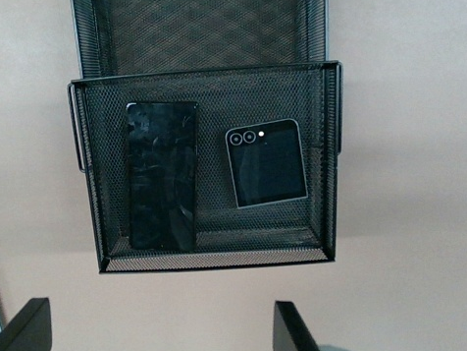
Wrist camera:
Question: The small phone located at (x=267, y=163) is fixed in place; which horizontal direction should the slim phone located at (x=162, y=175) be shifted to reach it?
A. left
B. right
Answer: B. right

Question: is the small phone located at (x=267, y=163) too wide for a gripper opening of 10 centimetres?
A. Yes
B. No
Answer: B. No

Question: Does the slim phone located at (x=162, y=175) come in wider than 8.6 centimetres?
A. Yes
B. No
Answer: B. No

